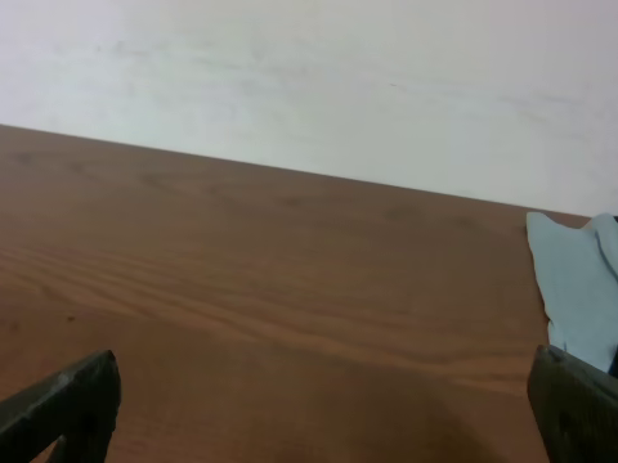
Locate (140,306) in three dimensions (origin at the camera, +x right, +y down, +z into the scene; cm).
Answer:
(-14.1, 6.3, 35.5)

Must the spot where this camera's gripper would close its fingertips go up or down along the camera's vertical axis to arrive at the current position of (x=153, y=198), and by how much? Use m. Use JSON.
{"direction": "up", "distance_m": 0.075}

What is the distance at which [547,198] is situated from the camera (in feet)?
1.862

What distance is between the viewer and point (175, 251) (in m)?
0.427

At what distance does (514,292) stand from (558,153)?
9.58 inches

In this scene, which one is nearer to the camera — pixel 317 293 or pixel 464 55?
pixel 317 293

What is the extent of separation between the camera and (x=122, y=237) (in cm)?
44.1

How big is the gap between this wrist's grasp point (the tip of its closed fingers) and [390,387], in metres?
0.226

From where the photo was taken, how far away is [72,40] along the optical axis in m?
0.612

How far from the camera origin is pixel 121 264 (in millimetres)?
402

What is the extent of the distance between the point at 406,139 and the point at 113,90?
1.454 ft

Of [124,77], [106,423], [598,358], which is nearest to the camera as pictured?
[106,423]

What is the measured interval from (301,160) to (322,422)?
0.422 m

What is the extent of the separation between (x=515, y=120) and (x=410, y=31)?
0.178 metres

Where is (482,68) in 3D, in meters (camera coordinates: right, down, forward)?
(0.217, -0.204, 0.514)

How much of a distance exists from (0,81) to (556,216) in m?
0.863

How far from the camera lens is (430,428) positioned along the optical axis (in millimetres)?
273

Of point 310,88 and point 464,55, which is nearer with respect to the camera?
point 464,55

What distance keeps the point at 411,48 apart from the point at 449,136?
12.7 cm

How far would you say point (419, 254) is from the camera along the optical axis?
45.5 cm

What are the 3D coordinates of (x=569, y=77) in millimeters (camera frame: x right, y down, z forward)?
(318, -188, 496)

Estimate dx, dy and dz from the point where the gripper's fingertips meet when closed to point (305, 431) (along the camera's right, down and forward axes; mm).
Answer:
(-4, 94, 172)

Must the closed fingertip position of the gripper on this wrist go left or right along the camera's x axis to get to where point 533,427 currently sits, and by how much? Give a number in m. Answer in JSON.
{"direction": "right", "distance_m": 0.151}

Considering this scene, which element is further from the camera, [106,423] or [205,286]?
[205,286]

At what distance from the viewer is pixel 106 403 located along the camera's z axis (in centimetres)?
9.2

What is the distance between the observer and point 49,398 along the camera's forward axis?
0.073 meters

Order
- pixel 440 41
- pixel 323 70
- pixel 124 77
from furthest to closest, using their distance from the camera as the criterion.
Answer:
pixel 124 77
pixel 323 70
pixel 440 41
